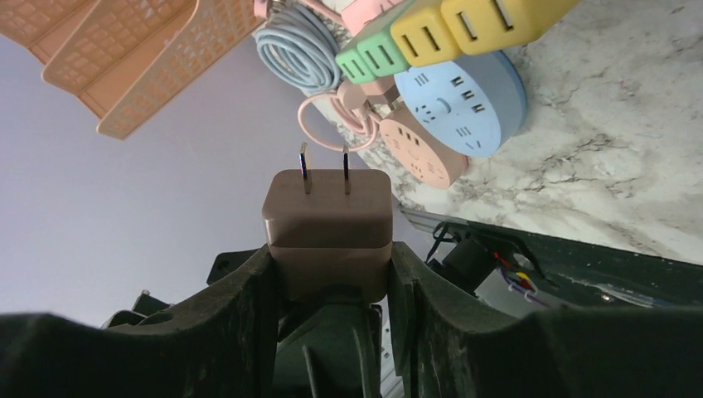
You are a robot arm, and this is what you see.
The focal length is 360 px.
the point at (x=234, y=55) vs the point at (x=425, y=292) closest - The point at (x=425, y=292).
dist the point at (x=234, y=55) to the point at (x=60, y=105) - 32.6cm.
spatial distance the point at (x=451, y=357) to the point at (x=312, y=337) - 8.2cm.
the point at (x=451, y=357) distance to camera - 6.0cm.
